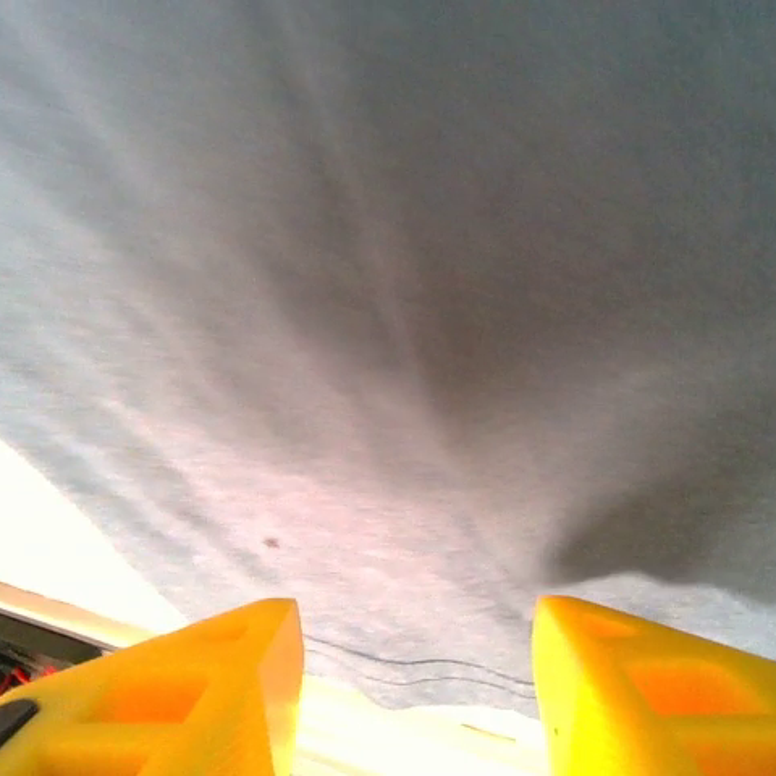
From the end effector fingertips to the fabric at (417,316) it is 0.047 meters.
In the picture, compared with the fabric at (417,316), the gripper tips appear lower.
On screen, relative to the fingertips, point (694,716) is lower.
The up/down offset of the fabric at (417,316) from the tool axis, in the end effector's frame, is 0.046 meters up.
